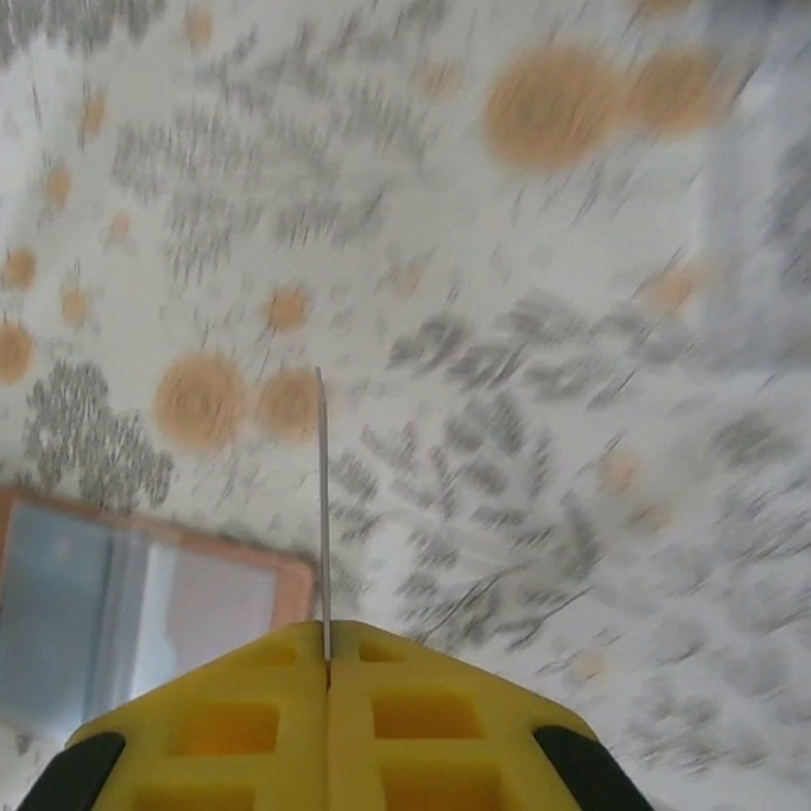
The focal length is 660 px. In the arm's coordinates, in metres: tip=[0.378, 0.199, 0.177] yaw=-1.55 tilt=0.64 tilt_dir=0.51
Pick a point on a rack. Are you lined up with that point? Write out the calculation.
Rack: pixel (788, 201)
Spot straight below the gripper: (463, 550)
Offset right in the image ~ 0.108 m
Offset up in the image ~ 0.111 m
Image right, in the arm's axes = (cos(yaw), sin(yaw)) = (cos(-1.55), sin(-1.55)) = (0.021, -1.000)
Image up, in the arm's axes = (-sin(yaw), cos(yaw)) = (1.000, 0.021)
Move = offset right * image right + offset up * image up = 0.108 * (0.021, -1.000) + 0.111 * (1.000, 0.021) = (0.113, -0.106) m
New position = tip + move = (0.378, 0.199) + (0.113, -0.106) = (0.491, 0.093) m
Length of the move = sqrt(0.113**2 + (-0.106)**2) = 0.155 m
Lined up (within 0.02 m)? 0.155 >= 0.02, so no
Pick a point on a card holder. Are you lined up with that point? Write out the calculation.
Card holder: pixel (139, 619)
Spot straight below the gripper: (463, 550)
Offset right in the image ~ -0.137 m
Offset up in the image ~ -0.031 m
Image right, in the arm's axes = (cos(yaw), sin(yaw)) = (cos(-1.55), sin(-1.55)) = (0.021, -1.000)
Image up, in the arm's axes = (-sin(yaw), cos(yaw)) = (1.000, 0.021)
Move = offset right * image right + offset up * image up = -0.137 * (0.021, -1.000) + (-0.031) * (1.000, 0.021) = (-0.034, 0.136) m
New position = tip + move = (0.378, 0.199) + (-0.034, 0.136) = (0.344, 0.335) m
Length of the move = sqrt((-0.034)**2 + 0.136**2) = 0.140 m
Lined up (within 0.02 m)? 0.140 >= 0.02, so no
